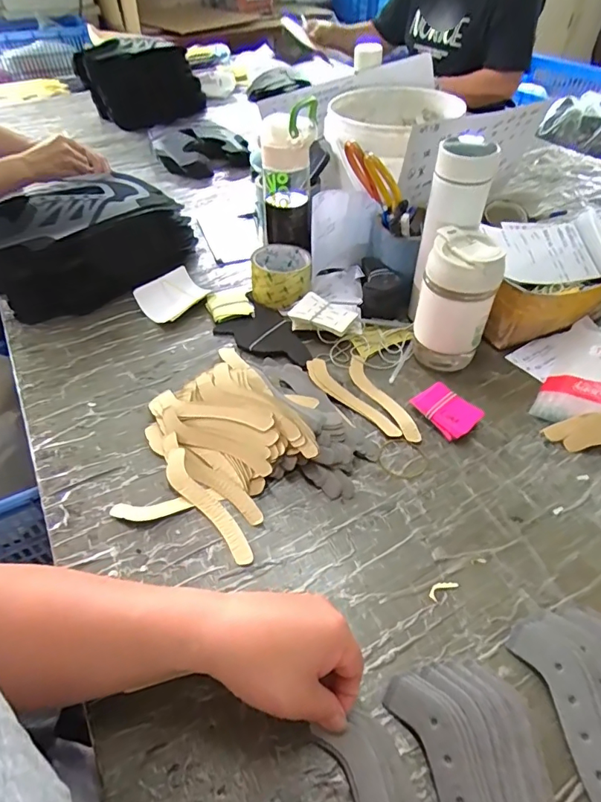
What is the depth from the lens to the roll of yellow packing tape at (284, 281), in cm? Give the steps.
Edge pixels: (281, 244), (281, 310)
Actual span parallel to the image plane ≈ 9.8 cm
Span in the image = 310 − 244 = 66 px
Focal length ≈ 470 px
Distance from the camera = focal length × actual span ÷ span in the image = 470 × 9.8 ÷ 66 = 69.8 cm
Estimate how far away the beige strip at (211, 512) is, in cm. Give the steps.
Edge pixels: (167, 453), (250, 564)
Actual span parallel to the image plane ≈ 13.6 cm
Span in the image = √((250 − 167)² + (564 − 453)²) = 139 px
Distance from the camera = focal length × actual span ÷ span in the image = 470 × 13.6 ÷ 139 = 46.0 cm
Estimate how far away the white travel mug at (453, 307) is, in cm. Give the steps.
Edge pixels: (475, 230), (437, 371)
Actual span parallel to the image plane ≈ 17.5 cm
Span in the image = √((475 − 437)² + (371 − 230)²) = 146 px
Distance from the camera = focal length × actual span ÷ span in the image = 470 × 17.5 ÷ 146 = 56.3 cm
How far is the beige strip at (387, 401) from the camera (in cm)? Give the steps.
Edge pixels: (350, 362), (420, 443)
Actual span parallel to the image plane ≈ 12.9 cm
Span in the image = √((420 − 350)² + (443 − 362)²) = 107 px
Distance from the camera = focal length × actual span ÷ span in the image = 470 × 12.9 ÷ 107 = 56.7 cm
